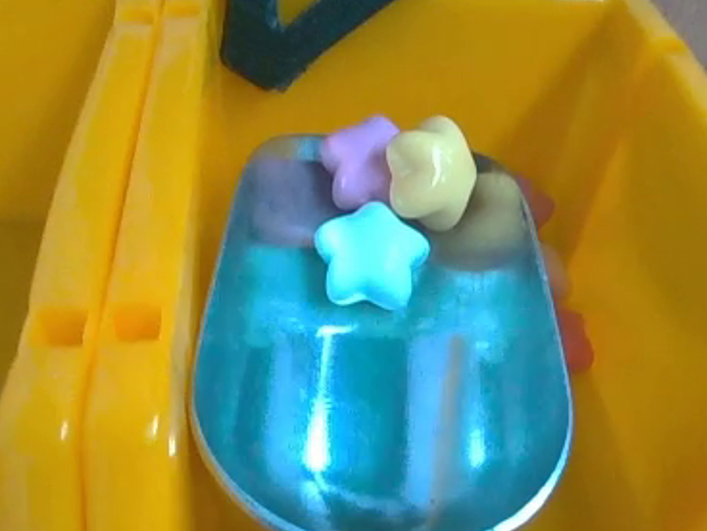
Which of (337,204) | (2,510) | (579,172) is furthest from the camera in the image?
(579,172)

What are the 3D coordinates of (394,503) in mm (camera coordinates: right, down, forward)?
(6, 35, 107)

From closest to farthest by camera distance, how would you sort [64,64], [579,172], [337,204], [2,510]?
[2,510]
[337,204]
[64,64]
[579,172]

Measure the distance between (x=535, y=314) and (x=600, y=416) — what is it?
0.258 feet

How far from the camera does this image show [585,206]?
21.2cm

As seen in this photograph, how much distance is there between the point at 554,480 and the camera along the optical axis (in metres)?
0.103

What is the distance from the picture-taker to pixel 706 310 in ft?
0.499

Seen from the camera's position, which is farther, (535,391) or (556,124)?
(556,124)

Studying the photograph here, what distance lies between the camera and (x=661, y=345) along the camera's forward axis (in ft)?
0.549

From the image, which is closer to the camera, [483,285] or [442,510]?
[442,510]

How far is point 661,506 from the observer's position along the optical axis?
0.528 ft

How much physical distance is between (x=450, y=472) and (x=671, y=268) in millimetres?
86

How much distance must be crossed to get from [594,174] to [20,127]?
0.510 feet

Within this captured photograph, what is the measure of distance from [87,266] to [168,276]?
1.1cm

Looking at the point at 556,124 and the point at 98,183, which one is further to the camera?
the point at 556,124

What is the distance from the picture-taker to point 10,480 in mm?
88

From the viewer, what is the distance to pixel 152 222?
0.117m

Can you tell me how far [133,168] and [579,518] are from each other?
0.133 metres

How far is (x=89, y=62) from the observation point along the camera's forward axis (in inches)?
7.65

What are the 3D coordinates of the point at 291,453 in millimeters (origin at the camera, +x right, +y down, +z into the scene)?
(-9, 28, 112)

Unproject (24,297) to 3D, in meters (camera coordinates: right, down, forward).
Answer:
(-0.091, 0.009, 0.210)

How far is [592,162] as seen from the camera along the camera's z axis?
208mm

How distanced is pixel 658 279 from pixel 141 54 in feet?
0.399
